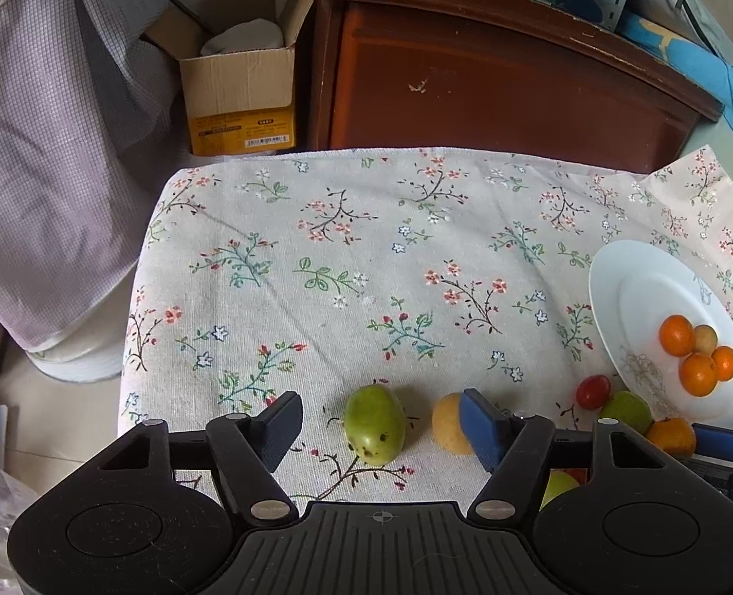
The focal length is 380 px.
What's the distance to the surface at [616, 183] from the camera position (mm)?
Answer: 365 millimetres
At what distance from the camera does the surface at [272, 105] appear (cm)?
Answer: 37.8 centimetres
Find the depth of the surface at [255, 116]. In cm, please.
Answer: 40.3 centimetres
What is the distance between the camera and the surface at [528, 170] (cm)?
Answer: 33.6 centimetres
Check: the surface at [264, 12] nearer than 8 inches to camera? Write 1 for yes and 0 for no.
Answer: 0
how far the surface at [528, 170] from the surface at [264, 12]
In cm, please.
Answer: 52.1 centimetres
